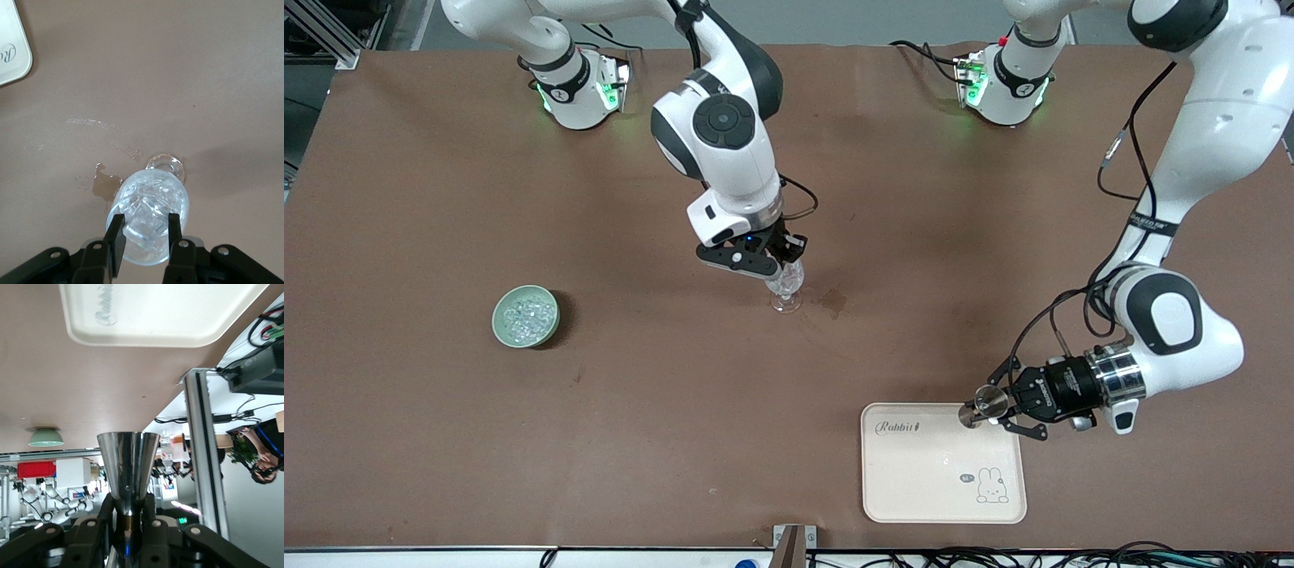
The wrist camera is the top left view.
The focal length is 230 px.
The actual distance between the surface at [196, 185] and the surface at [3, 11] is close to 439 mm.
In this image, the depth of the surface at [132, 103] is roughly 383 mm.
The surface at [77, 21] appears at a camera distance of 387 mm.
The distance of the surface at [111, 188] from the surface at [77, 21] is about 287 mm.
